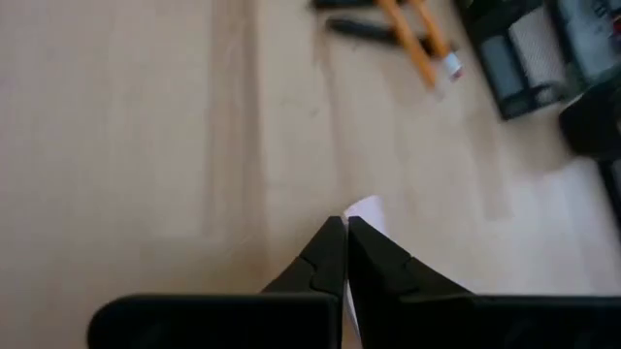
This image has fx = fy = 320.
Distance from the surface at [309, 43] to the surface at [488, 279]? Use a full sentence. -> Measured point to point, the surface at [488, 279] and the surface at [309, 43] are 0.216 m apart.
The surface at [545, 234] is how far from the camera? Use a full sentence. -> From the lens, the surface at [545, 234] is about 0.327 m away.
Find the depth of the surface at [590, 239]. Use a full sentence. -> In camera coordinates, the surface at [590, 239] has a depth of 0.412 m.
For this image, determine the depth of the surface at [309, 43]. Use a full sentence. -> In camera coordinates, the surface at [309, 43] has a depth of 0.182 m.
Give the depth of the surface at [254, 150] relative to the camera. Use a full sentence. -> The z-distance from the camera to the surface at [254, 150] is 0.144 m.
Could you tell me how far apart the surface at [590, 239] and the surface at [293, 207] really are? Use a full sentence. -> The distance of the surface at [590, 239] from the surface at [293, 207] is about 0.466 m.
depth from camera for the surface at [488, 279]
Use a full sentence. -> From where the picture was taken, the surface at [488, 279] is about 0.238 m away.
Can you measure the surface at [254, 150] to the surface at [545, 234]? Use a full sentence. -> In the real scene, the surface at [254, 150] and the surface at [545, 234] are separated by 0.336 m, point to point.
